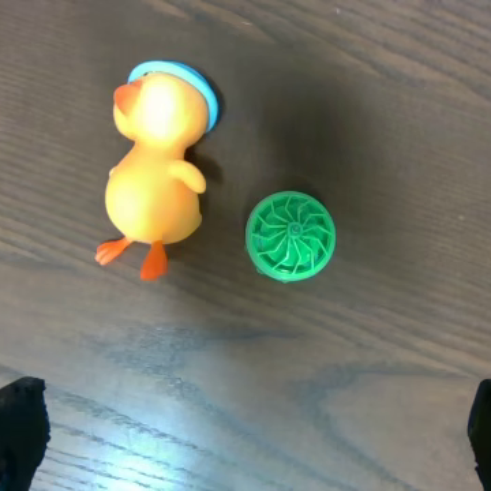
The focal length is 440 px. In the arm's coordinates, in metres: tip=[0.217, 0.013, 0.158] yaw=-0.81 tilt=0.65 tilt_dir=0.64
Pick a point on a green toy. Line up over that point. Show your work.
Green toy: pixel (291, 225)
Where the gripper would land: (222, 357)
Error right in the picture ≈ 0.035 m
Error up in the picture ≈ 0.074 m
Picture right, in the arm's axes = (cos(yaw), sin(yaw)) = (cos(-0.81), sin(-0.81)) = (0.689, -0.724)
Picture up, in the arm's axes = (-sin(yaw), cos(yaw)) = (0.724, 0.689)
Move = error right * picture right + error up * picture up = 0.035 * (0.689, -0.724) + 0.074 * (0.724, 0.689) = (0.078, 0.026) m
Target = tip + move = (0.217, 0.013) + (0.078, 0.026) = (0.295, 0.039) m
Distance to move = sqrt(0.078^2 + 0.026^2) = 0.082 m
Lined up before the move (within 0.02 m)? 0.082 >= 0.02, so no
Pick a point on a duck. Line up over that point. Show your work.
Duck: pixel (165, 107)
Where the gripper would land: (222, 357)
Error right in the picture ≈ -0.036 m
Error up in the picture ≈ 0.132 m
Picture right, in the arm's axes = (cos(yaw), sin(yaw)) = (cos(-0.81), sin(-0.81)) = (0.689, -0.724)
Picture up, in the arm's axes = (-sin(yaw), cos(yaw)) = (0.724, 0.689)
Move = error right * picture right + error up * picture up = -0.036 * (0.689, -0.724) + 0.132 * (0.724, 0.689) = (0.071, 0.117) m
Target = tip + move = (0.217, 0.013) + (0.071, 0.117) = (0.288, 0.130) m
Distance to move = sqrt(0.071^2 + 0.117^2) = 0.137 m
Lined up before the move (within 0.02 m)? 0.137 >= 0.02, so no
